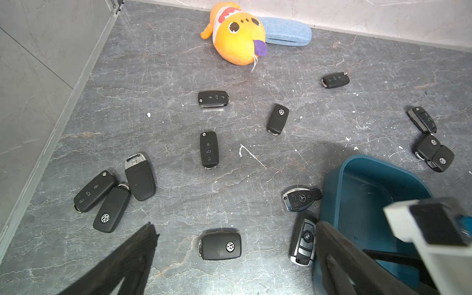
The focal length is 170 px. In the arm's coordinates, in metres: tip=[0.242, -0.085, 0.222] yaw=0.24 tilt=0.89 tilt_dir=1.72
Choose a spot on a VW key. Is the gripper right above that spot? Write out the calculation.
VW key: pixel (220, 246)
Where the gripper would land: (222, 224)
Error right in the image ~ -0.004 m
Error up in the image ~ -0.029 m
Image right, in the arm's axes = (cos(yaw), sin(yaw)) = (cos(0.24), sin(0.24)) = (0.971, 0.238)
Image up, in the arm's axes = (-sin(yaw), cos(yaw)) = (-0.238, 0.971)
Move = error right * image right + error up * image up = -0.004 * (0.971, 0.238) + (-0.029) * (-0.238, 0.971) = (0.003, -0.029) m
New position = tip + move = (0.242, -0.085) + (0.003, -0.029) = (0.245, -0.114) m
Length of the move = sqrt(0.003**2 + (-0.029)**2) = 0.029 m
Lined up (within 0.02 m)? 0.029 >= 0.02, so no
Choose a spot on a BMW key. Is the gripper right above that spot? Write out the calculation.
BMW key: pixel (304, 239)
Where the gripper would land: (222, 224)
Error right in the image ~ 0.135 m
Error up in the image ~ -0.023 m
Image right, in the arm's axes = (cos(yaw), sin(yaw)) = (cos(0.24), sin(0.24)) = (0.971, 0.238)
Image up, in the arm's axes = (-sin(yaw), cos(yaw)) = (-0.238, 0.971)
Move = error right * image right + error up * image up = 0.135 * (0.971, 0.238) + (-0.023) * (-0.238, 0.971) = (0.137, 0.010) m
New position = tip + move = (0.242, -0.085) + (0.137, 0.010) = (0.379, -0.075) m
Length of the move = sqrt(0.137**2 + 0.010**2) = 0.137 m
Lined up (within 0.02 m)? 0.137 >= 0.02, so no
